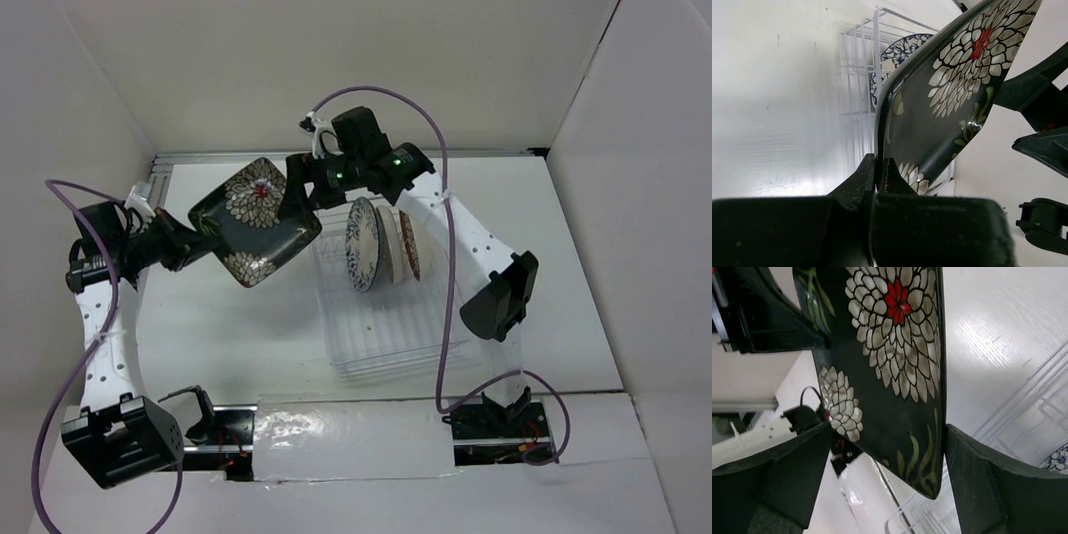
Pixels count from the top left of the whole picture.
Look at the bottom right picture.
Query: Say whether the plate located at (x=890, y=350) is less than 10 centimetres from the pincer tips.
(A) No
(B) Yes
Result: B
